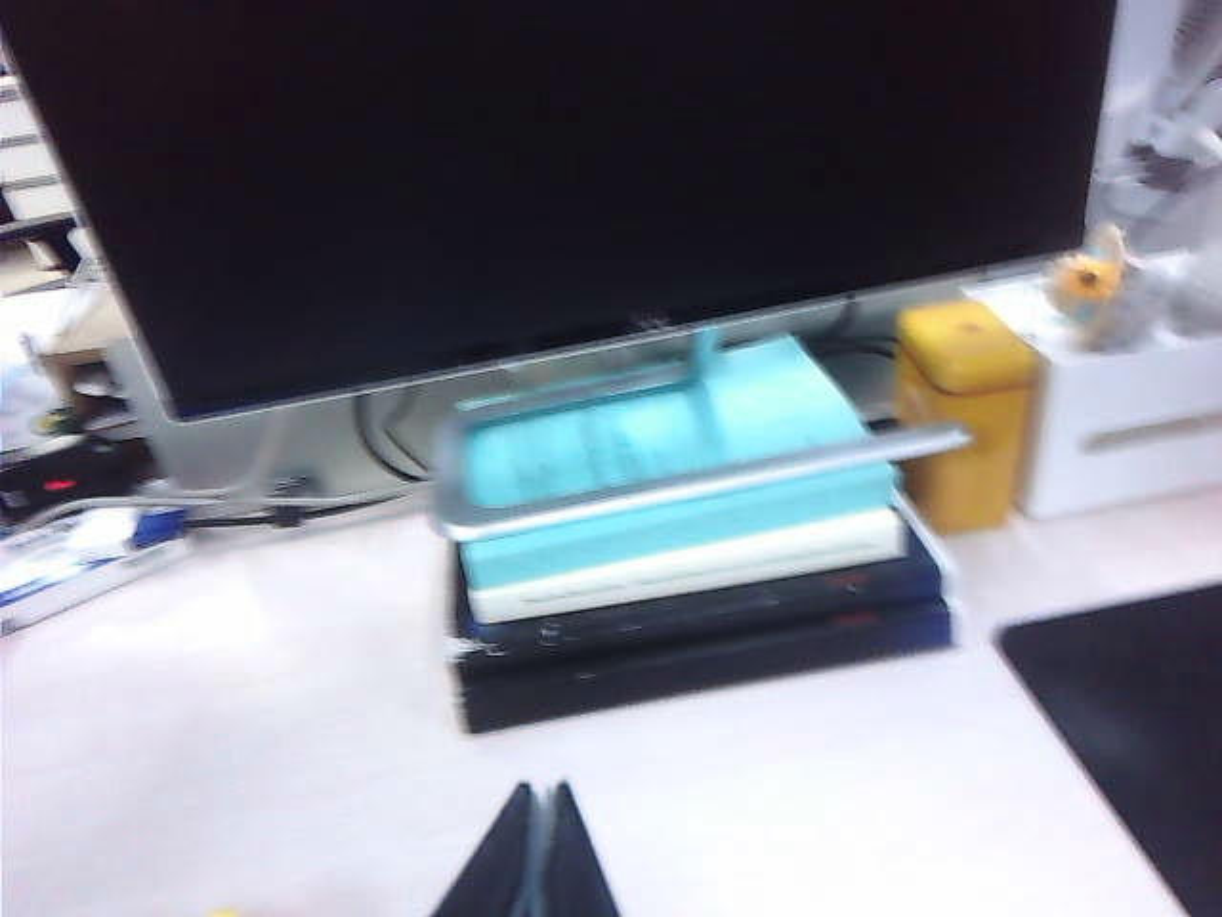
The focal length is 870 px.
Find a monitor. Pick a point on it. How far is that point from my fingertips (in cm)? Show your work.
Where the fingertips would meet: at (540, 794), depth ≈ 9.6 cm
Monitor: at (350, 195), depth ≈ 42.9 cm
Forward = object depth - fingertip depth = 42.9 - 9.6 = 33.3 cm
Right of the fingertips ≈ -12.5 cm
Down from the fingertips ≈ -16.5 cm
Total distance = √(forward² + right² + down²) = √(33.3² + (-12.5)² + (-16.5)²) = 39.2 cm
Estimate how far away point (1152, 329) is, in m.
0.545
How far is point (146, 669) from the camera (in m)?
0.575
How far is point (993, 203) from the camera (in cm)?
49.6
